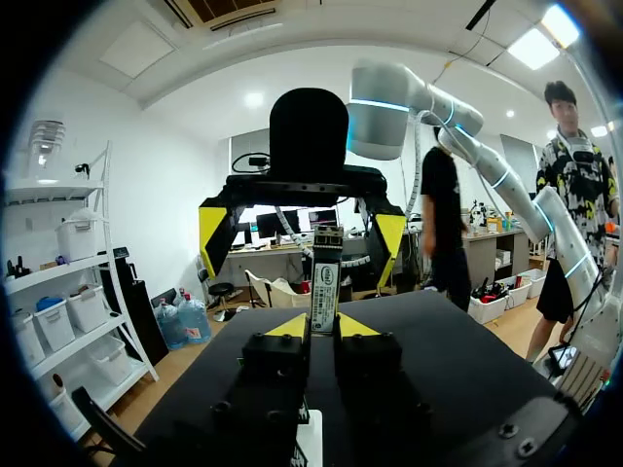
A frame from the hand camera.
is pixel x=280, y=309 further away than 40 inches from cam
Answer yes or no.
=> No.
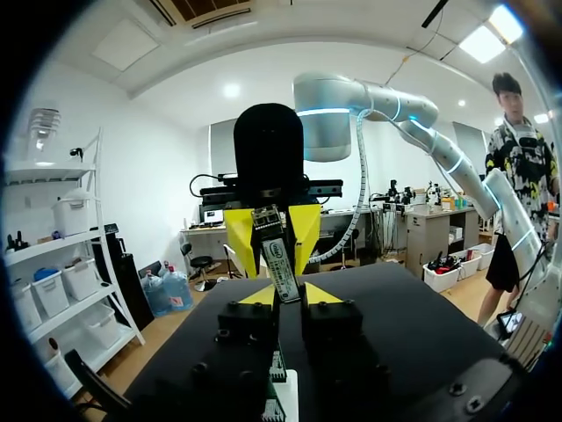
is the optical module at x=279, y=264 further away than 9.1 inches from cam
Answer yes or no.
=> No.
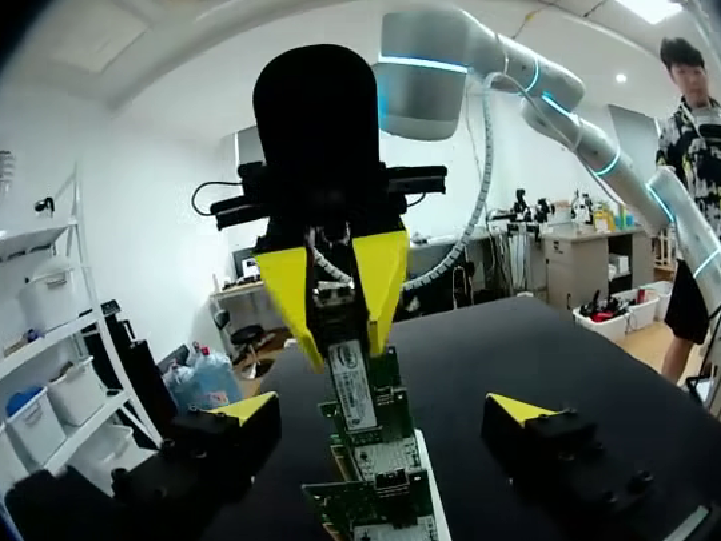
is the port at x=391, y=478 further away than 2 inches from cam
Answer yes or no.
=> Yes.
